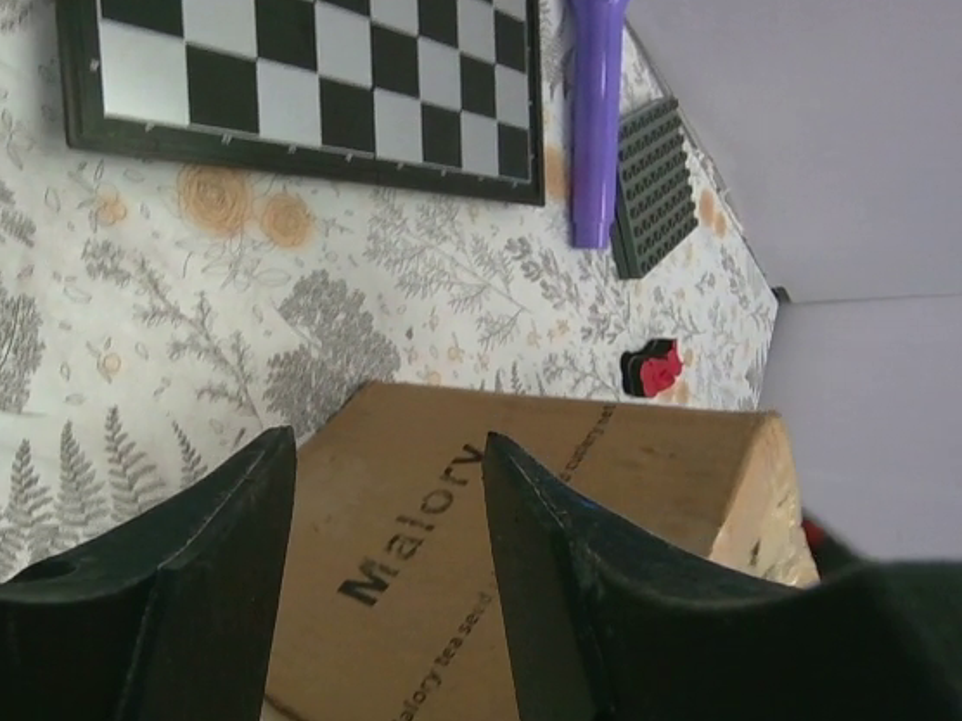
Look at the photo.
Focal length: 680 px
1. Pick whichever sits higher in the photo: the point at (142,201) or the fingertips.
the point at (142,201)
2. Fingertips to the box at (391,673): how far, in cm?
10.3
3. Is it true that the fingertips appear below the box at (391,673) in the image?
no
